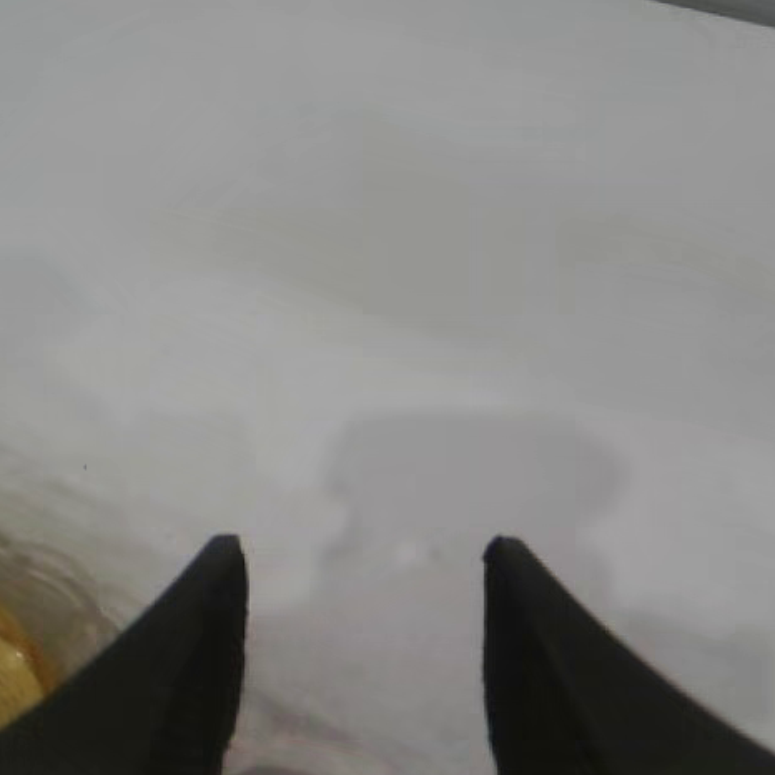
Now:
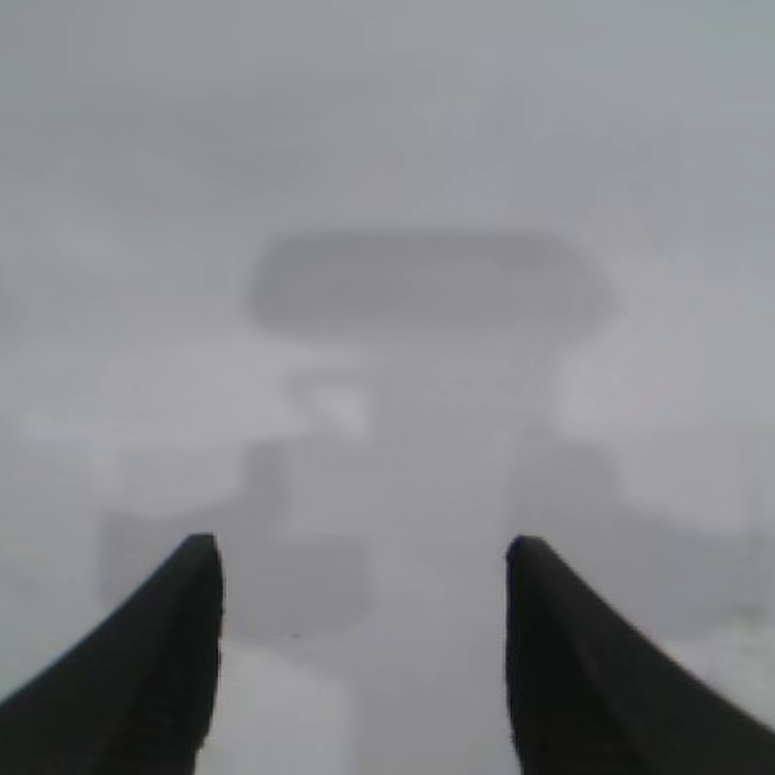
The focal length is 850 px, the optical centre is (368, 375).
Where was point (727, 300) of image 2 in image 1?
out of view
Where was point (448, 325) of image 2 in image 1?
out of view
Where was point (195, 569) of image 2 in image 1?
on the gripper
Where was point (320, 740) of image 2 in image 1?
out of view
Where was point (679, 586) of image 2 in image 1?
out of view
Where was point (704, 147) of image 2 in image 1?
out of view
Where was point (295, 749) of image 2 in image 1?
out of view
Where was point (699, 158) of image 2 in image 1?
out of view
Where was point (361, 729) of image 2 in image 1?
out of view
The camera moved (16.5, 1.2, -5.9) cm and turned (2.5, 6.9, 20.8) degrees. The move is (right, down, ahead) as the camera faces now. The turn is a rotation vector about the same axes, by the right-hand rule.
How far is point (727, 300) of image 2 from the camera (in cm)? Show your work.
In image 1: out of view, so can't triangulate
Depth ≈ 22.4 cm
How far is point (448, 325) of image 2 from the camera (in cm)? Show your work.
In image 1: out of view, so can't triangulate
Depth ≈ 22.9 cm
